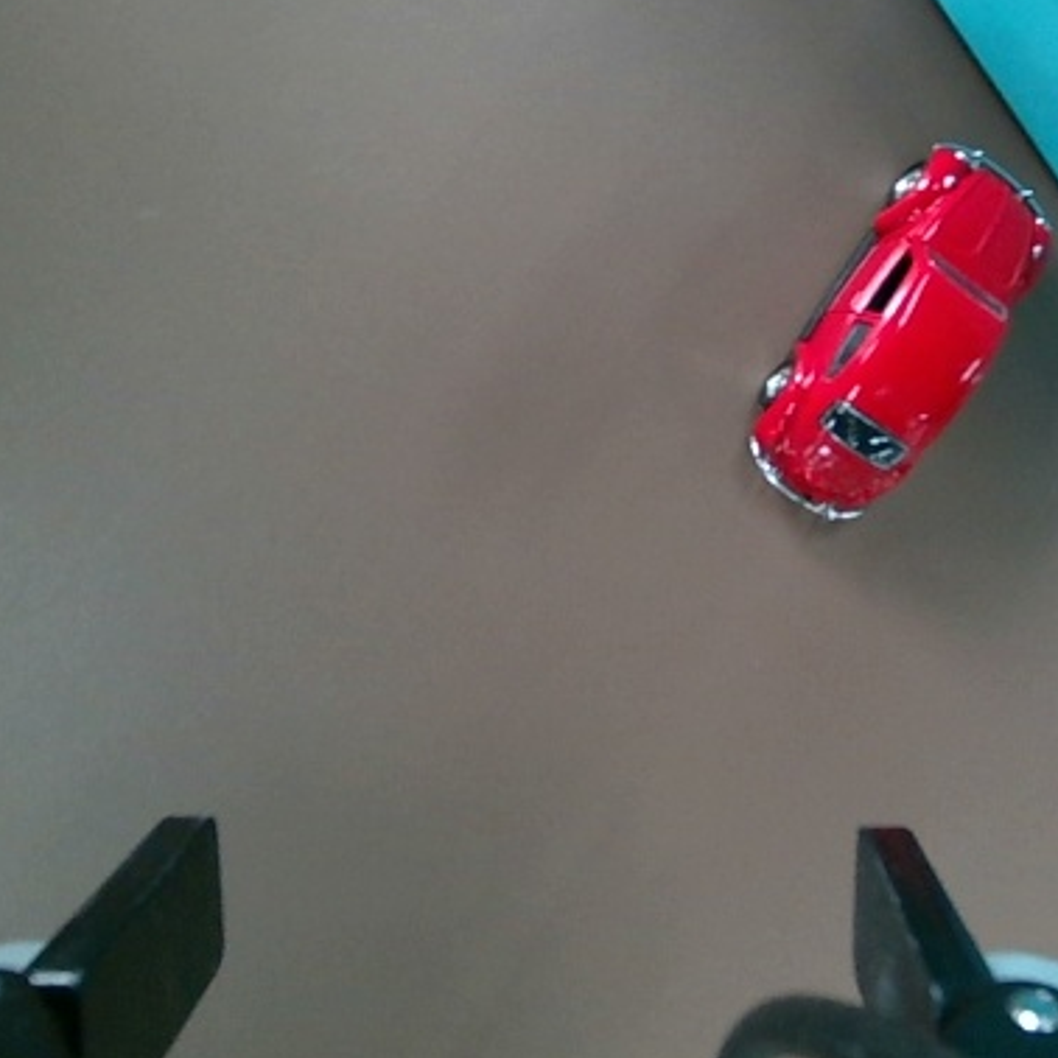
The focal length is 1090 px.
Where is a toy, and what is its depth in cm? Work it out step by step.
Location: (902, 331)
Endpoints: (795, 499), (1006, 176)
Span in pixels = √((1006 − 795)² + (499 − 176)²) = 386 px
True span ≈ 9.3 cm
Distance from the camera = focal length × true span ÷ span in pixels = 1090 × 9.3 ÷ 386 = 26.3 cm
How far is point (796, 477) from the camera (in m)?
0.27
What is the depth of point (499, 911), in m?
0.28
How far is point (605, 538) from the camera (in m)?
0.27
